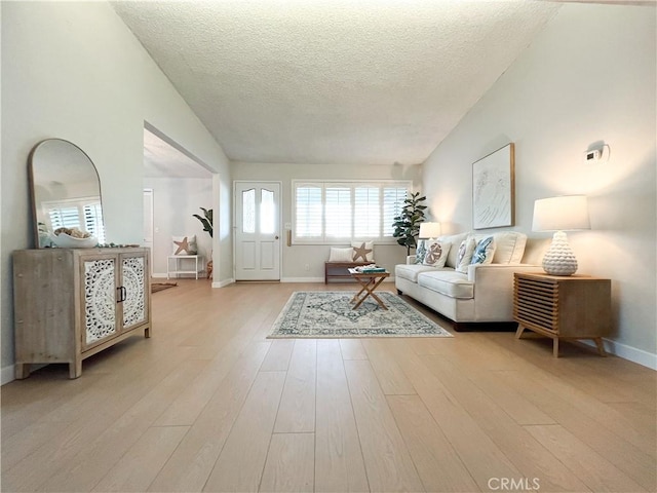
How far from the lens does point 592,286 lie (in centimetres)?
197

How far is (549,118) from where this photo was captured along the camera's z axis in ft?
8.57

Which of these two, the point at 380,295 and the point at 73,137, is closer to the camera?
the point at 73,137

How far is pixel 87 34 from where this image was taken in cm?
210

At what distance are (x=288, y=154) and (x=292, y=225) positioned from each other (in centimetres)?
140

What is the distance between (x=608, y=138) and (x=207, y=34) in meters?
3.39

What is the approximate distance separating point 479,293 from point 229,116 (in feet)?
12.8

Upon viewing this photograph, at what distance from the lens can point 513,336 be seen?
2453mm

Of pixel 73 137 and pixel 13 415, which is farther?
pixel 73 137

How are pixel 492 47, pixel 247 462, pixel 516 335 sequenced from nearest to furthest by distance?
1. pixel 247 462
2. pixel 516 335
3. pixel 492 47

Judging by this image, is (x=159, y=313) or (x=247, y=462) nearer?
(x=247, y=462)

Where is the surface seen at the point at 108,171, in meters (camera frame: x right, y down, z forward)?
(-1.80, -0.62, 2.33)

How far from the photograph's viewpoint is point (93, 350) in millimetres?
1751

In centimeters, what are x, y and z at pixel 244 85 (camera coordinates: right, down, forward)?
(-99, -191, 338)

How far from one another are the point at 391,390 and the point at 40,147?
2.51 m

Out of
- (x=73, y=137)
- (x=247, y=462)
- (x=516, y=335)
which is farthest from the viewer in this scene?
(x=516, y=335)

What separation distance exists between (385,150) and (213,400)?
4.89m

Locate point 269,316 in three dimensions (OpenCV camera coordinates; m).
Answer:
(-0.63, 0.75, 3.04)

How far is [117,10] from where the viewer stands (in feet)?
7.73

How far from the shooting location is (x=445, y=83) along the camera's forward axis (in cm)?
339

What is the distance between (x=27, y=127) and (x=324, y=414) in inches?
91.4

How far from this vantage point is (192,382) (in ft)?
5.17

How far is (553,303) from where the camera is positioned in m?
1.99
